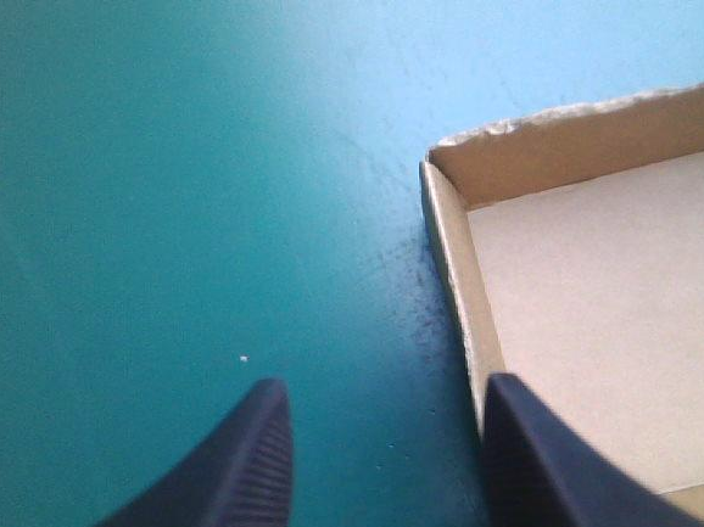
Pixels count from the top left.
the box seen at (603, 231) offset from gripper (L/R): 12.7 cm to the right
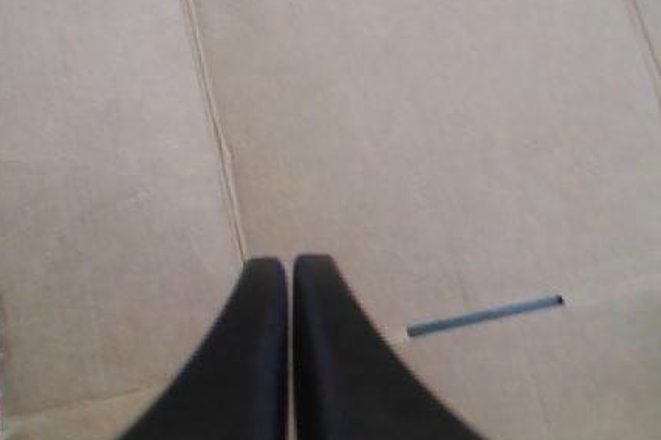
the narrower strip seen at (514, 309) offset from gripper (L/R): 8.8 cm to the right
